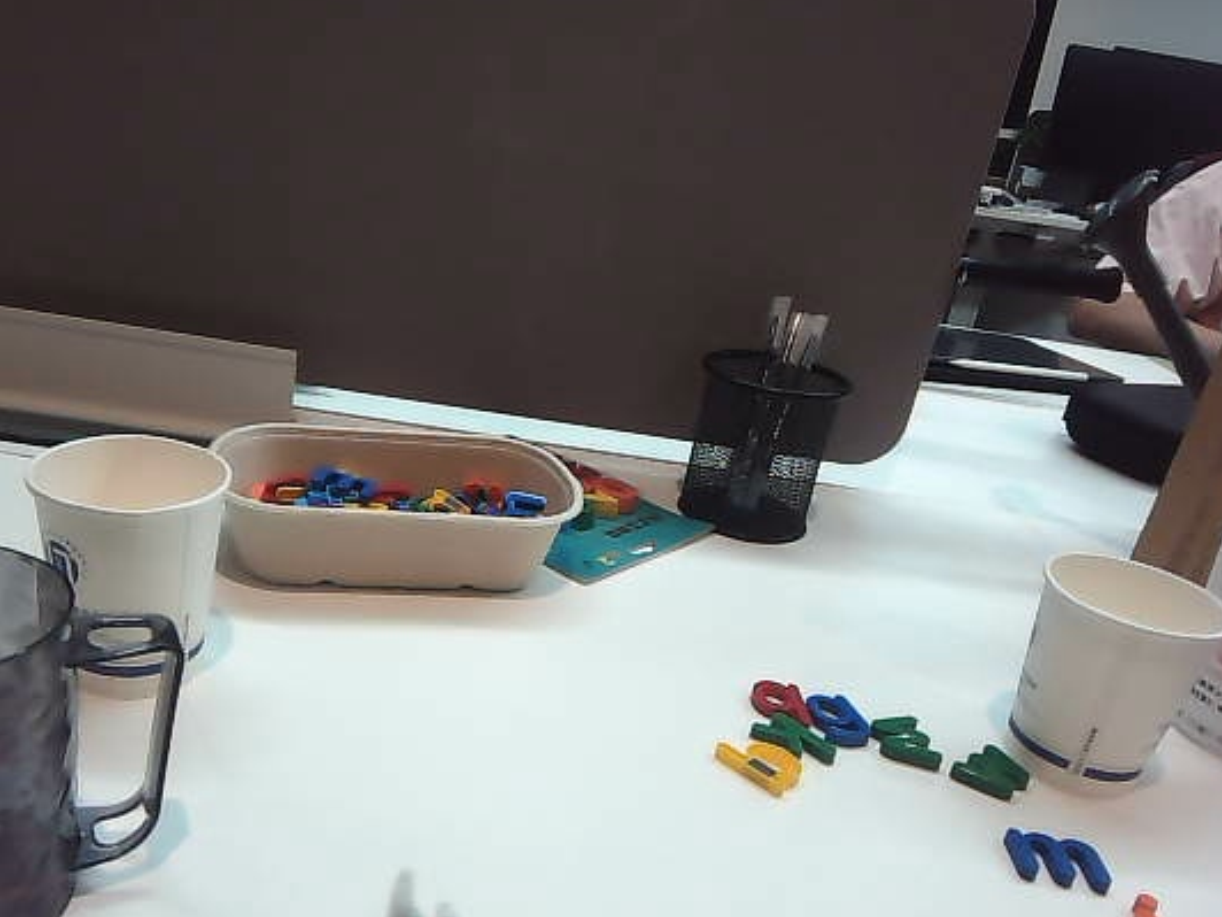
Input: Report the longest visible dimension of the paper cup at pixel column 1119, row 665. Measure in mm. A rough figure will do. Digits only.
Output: 101
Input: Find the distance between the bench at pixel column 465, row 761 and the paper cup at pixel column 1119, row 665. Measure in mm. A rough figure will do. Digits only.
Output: 260
